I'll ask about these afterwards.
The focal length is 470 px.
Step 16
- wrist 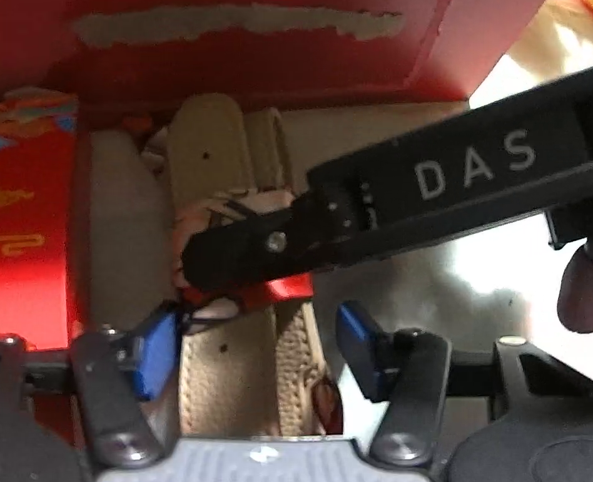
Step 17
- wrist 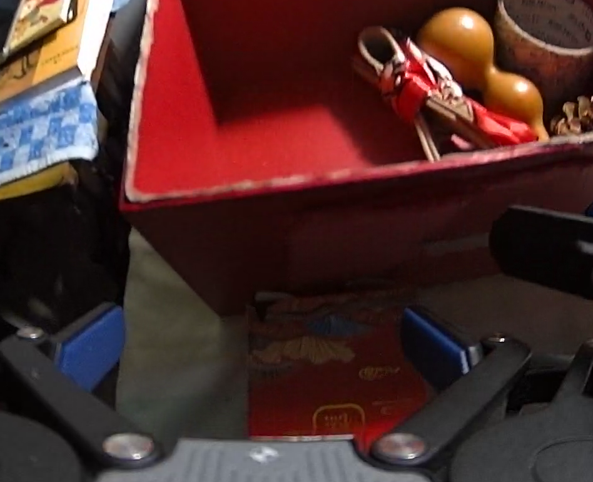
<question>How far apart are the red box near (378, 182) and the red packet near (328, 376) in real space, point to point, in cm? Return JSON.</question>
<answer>{"answer_cm": 9.7}</answer>
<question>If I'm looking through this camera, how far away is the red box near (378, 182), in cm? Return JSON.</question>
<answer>{"answer_cm": 14.4}</answer>
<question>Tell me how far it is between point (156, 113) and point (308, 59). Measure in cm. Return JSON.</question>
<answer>{"answer_cm": 17.7}</answer>
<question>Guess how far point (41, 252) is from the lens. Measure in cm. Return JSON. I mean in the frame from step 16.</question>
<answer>{"answer_cm": 12.2}</answer>
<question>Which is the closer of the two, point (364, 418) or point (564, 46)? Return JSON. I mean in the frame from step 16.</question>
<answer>{"answer": "point (364, 418)"}</answer>
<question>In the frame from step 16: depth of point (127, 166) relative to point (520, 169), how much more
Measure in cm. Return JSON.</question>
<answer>{"answer_cm": 11.3}</answer>
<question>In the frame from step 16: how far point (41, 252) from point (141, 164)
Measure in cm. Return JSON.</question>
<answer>{"answer_cm": 6.9}</answer>
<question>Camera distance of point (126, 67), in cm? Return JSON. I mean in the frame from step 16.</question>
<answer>{"answer_cm": 14.8}</answer>
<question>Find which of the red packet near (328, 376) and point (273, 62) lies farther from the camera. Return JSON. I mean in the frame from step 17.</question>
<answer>{"answer": "point (273, 62)"}</answer>
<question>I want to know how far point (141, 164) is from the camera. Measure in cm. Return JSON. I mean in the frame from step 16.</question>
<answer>{"answer_cm": 18.0}</answer>
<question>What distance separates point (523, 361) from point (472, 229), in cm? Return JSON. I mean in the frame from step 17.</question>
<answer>{"answer_cm": 10.5}</answer>
